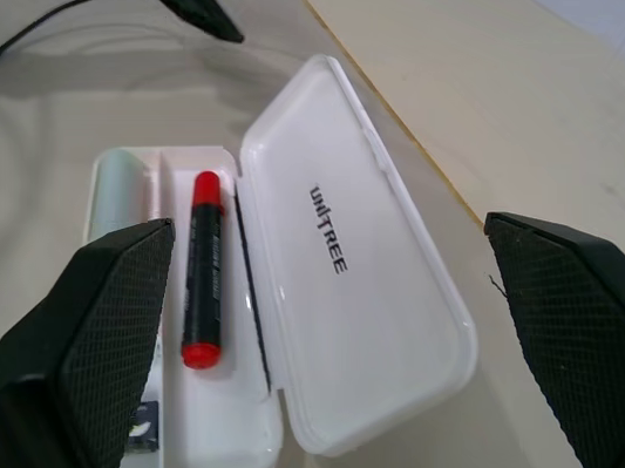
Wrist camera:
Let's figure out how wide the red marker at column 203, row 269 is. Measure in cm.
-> 1.6 cm.
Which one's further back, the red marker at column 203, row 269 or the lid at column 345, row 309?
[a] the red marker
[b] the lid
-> a
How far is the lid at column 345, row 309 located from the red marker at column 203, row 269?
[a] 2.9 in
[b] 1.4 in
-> a
